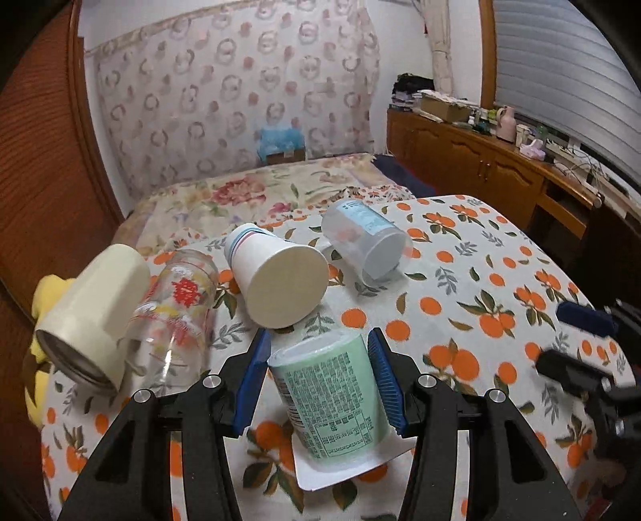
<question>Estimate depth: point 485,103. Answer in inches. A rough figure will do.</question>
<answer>around 47 inches</answer>
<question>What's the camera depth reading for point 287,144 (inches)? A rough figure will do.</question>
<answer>around 68 inches</answer>
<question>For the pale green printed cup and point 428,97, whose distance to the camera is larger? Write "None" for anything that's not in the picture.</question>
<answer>point 428,97</answer>
